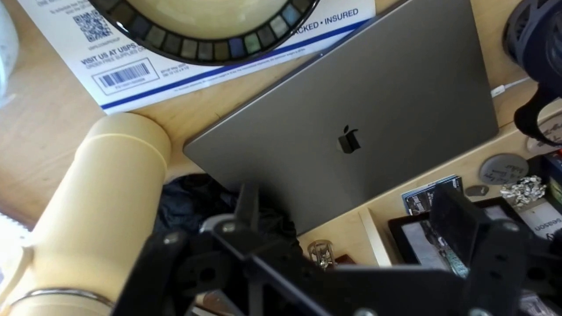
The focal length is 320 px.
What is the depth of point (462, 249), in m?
0.13
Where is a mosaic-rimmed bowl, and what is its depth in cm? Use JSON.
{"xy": [206, 32], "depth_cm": 30.2}
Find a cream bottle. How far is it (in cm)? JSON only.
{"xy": [114, 197], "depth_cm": 26.9}
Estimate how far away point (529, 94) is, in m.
0.42
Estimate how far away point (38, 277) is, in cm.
20.5
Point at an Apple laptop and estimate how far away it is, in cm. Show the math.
Pixel: (360, 96)
Opposite edges: (222, 183), (481, 52)
Apparent size = √((481 - 222)² + (183 - 52)²) = 290 px
True size ≈ 34.8 cm
Distance from the camera = focal length × true size / apparent size = 320 × 34.8 / 290 = 38.4 cm
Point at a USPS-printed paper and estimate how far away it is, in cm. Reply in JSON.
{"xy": [127, 79], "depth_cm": 33.3}
